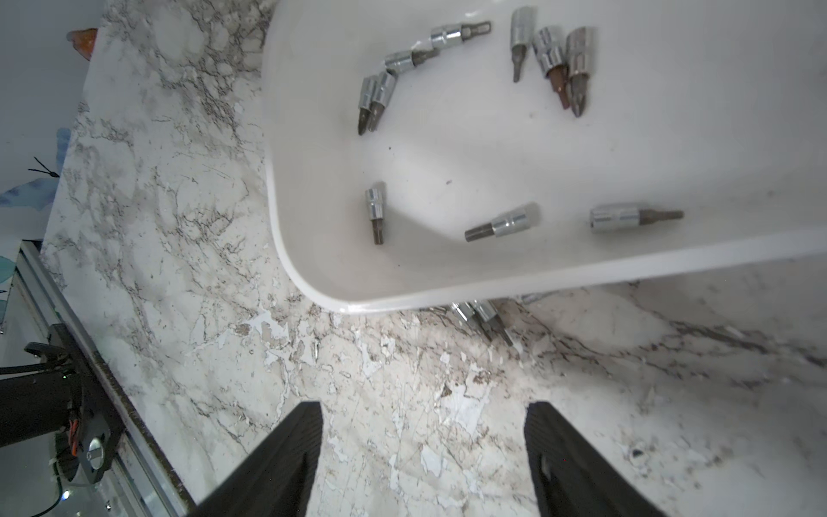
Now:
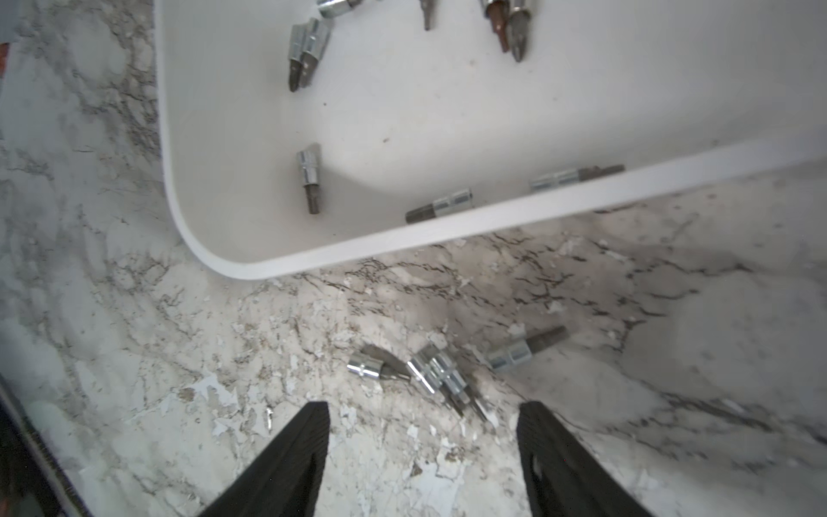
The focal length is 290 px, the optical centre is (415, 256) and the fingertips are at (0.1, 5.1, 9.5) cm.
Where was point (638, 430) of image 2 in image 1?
[648, 353]
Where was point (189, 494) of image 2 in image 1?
[240, 416]
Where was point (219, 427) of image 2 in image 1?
[270, 357]
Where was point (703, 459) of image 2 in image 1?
[705, 378]
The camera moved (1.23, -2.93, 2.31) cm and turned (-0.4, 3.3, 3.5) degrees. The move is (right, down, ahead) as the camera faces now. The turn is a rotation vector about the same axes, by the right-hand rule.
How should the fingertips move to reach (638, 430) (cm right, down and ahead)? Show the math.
Match in image 1: (648, 353)
Lens distortion: small
With the camera's turn undone = (648, 353) rotated by (0.4, -3.3, -3.5) degrees = (626, 333)
Parallax in y = 333 - 430 = -97 px
Pixels from centre = 333 - 256 = 77 px
Depth = (focal length · move down - pixels from centre · move ahead) / parallax = (290 · (-2.93) - 77 · 2.31) / (-97) = (-849.7 - 177.87) / (-97) = -1027.57 / (-97) = 10.6 cm
Right of the camera ≈ 8.2 cm
Down from the camera ≈ 5.9 cm
Offset = (right, down, depth) - fingertips = (8.2, 5.9, 10.6) - (0.1, 5.1, 9.5) = (8.1, 0.8, 1.1) cm
Is that point where the fingertips would close? no
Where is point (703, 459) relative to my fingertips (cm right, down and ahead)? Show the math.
Match in image 1: (705, 378)
Lens distortion: small
With the camera's turn undone = (705, 378) rotated by (0.4, -3.3, -3.5) degrees = (679, 353)
Parallax in y = 353 - 459 = -106 px
Pixels from centre = 353 - 256 = 97 px
Depth = (focal length · move down - pixels from centre · move ahead) / parallax = (290 · (-2.93) - 97 · 2.31) / (-106) = (-849.7 - 224.07) / (-106) = -1073.77 / (-106) = 10.1 cm
Right of the camera ≈ 10.1 cm
Down from the camera ≈ 6.6 cm
Offset = (right, down, depth) - fingertips = (10.1, 6.6, 10.1) - (0.1, 5.1, 9.5) = (10.0, 1.5, 0.6) cm
Is that point where the fingertips would close? no
